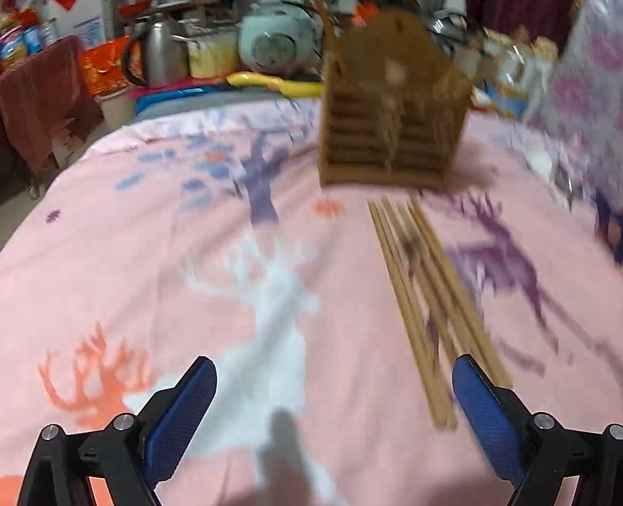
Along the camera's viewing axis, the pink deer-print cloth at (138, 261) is 22 cm out.
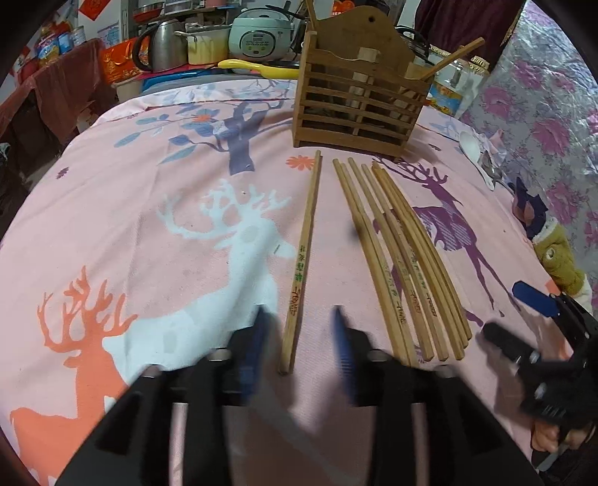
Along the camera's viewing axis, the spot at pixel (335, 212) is 19 cm out.
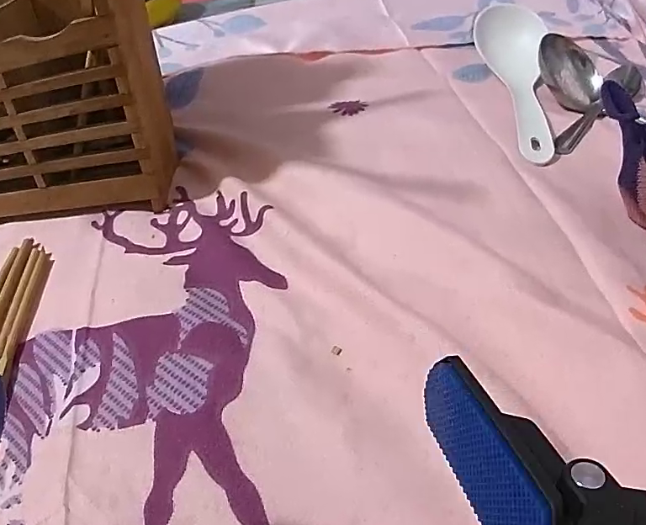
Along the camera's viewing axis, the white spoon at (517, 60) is 37 cm out.
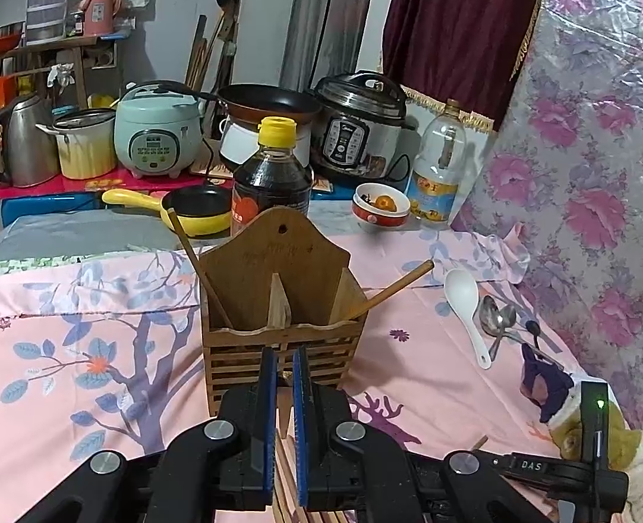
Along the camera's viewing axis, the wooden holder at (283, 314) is 31 cm out.
